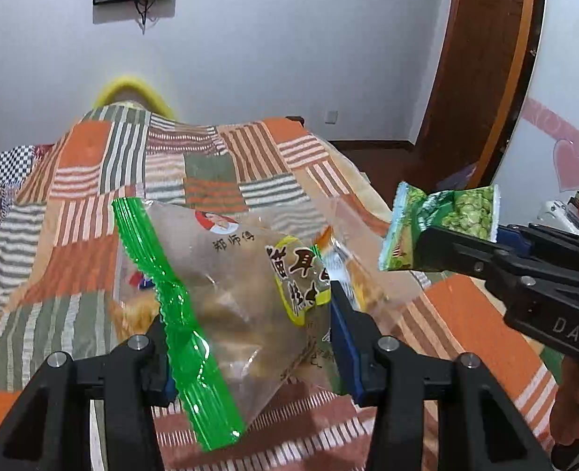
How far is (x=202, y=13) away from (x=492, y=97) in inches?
71.07

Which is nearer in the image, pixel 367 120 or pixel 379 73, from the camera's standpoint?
pixel 379 73

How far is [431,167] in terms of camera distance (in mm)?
2047

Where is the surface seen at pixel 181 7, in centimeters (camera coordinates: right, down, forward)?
(-49.1, -107.8, 97.8)

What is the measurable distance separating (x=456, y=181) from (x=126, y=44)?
6.443 feet

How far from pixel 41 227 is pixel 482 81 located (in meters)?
2.288

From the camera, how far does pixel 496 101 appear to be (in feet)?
4.457

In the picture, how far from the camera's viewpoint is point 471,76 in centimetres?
148.2

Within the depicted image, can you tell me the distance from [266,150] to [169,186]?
0.843 feet

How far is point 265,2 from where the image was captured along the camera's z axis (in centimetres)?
112.1

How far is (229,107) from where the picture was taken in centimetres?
146.6

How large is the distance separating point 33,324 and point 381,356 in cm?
35.7

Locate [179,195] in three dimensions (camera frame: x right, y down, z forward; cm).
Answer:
(-20.3, -7.3, 50.3)

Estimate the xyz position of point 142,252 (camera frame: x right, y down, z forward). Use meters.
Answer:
(-0.044, 0.006, 0.078)

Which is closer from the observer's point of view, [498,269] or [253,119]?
[498,269]

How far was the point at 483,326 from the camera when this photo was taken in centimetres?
27.9

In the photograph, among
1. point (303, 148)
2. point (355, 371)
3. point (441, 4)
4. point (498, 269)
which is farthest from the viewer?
point (441, 4)

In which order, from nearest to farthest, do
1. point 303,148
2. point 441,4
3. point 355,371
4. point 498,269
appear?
point 355,371 < point 498,269 < point 303,148 < point 441,4

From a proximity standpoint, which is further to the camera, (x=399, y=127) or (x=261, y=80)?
(x=399, y=127)

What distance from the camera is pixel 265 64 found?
1374mm

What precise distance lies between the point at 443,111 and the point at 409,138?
0.438 metres

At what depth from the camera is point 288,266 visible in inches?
3.94

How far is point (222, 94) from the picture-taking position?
55.11 inches
